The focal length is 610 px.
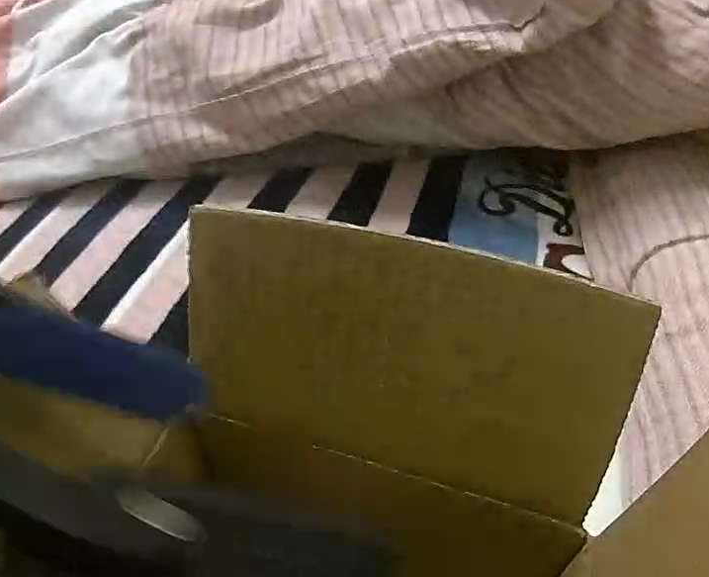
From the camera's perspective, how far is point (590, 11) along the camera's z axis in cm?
35.6

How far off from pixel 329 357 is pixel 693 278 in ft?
0.895

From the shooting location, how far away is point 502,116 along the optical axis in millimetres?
465

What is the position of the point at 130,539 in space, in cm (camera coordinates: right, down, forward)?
(-2.4, 2.6, 5.7)

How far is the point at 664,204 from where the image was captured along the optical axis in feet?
1.322

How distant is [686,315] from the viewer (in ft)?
1.046

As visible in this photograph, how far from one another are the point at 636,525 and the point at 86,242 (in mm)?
445

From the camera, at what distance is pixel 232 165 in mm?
533

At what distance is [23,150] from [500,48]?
40.6 cm

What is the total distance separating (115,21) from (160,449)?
1.543ft

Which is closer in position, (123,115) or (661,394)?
(661,394)

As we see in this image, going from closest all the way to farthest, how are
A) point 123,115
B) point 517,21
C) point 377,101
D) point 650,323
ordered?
1. point 650,323
2. point 517,21
3. point 377,101
4. point 123,115

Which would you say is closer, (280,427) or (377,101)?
(280,427)

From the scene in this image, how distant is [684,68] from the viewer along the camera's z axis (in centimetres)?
36.7

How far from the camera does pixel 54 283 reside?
1.379 feet

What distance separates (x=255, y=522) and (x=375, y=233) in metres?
0.095

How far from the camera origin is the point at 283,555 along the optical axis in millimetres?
75

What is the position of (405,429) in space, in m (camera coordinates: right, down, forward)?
(0.015, 0.040, 0.172)

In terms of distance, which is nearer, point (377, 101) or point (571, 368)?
point (571, 368)

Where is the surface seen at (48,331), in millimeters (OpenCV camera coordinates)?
(-68, 7, 126)

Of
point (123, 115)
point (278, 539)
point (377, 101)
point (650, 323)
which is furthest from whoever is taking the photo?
point (123, 115)

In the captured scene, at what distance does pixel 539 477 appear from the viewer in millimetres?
162

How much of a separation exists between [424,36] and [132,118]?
0.794 feet
